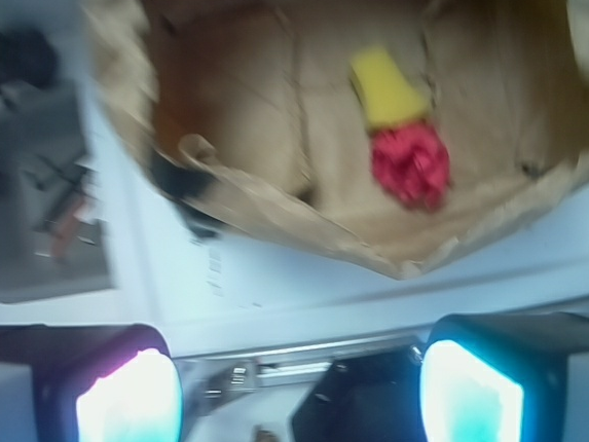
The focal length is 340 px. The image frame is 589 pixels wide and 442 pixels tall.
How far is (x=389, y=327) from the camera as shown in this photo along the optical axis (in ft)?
0.86

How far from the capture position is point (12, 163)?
1.170ft

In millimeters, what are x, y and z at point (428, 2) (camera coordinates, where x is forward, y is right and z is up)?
(240, 97, 159)

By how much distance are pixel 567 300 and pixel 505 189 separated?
4.12 inches

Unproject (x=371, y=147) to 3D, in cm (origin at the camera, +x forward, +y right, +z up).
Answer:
(23.9, 5.4, 5.1)

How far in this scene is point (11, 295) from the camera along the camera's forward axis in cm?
34.3

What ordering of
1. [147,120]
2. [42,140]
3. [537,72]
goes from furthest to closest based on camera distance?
[42,140], [537,72], [147,120]

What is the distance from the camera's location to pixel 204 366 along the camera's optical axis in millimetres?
271

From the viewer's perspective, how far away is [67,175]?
356 millimetres

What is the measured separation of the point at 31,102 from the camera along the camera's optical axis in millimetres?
346

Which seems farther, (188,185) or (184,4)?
(184,4)

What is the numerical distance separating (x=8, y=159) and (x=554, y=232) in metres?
0.54

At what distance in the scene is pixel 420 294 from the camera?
260 mm

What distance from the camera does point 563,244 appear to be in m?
0.25

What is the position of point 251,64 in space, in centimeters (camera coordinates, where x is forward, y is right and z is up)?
(26.0, -3.3, 12.1)

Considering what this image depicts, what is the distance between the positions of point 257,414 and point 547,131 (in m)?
0.33

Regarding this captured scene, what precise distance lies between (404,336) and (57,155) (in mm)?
394

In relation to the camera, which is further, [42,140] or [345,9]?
[42,140]

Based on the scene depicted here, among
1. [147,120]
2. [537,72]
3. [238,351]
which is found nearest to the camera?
[147,120]

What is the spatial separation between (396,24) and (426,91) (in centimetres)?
5.5

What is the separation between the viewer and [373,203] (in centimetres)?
25.2

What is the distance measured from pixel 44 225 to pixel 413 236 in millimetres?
374

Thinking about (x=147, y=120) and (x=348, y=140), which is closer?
(x=147, y=120)
